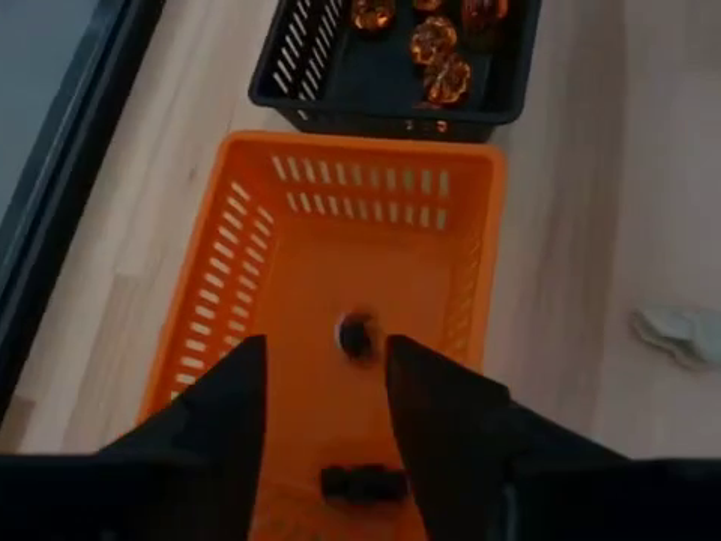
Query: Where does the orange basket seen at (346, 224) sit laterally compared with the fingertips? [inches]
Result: Right 0.6 in.
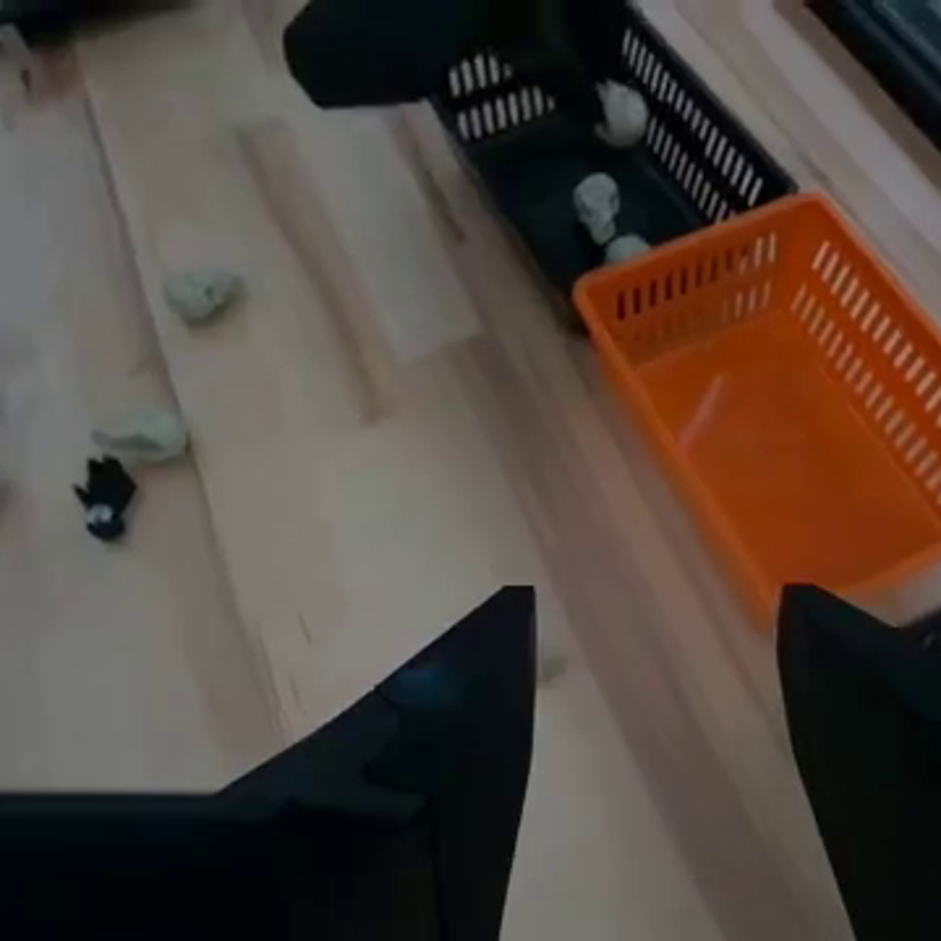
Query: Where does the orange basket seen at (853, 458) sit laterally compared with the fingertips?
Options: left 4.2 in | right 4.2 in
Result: right 4.2 in
